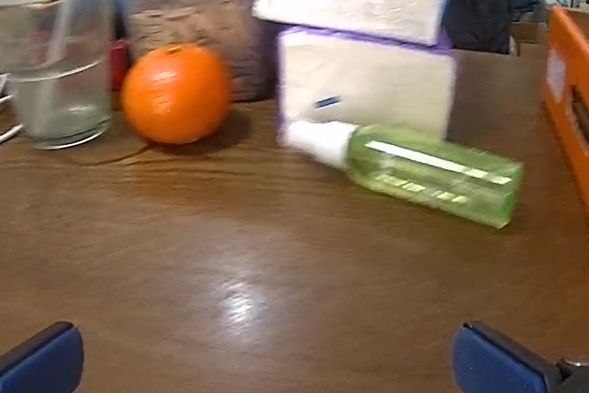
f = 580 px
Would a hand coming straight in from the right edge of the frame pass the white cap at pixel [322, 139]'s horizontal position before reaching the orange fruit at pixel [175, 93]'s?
Yes
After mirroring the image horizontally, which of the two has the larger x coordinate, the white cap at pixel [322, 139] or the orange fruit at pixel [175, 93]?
The orange fruit
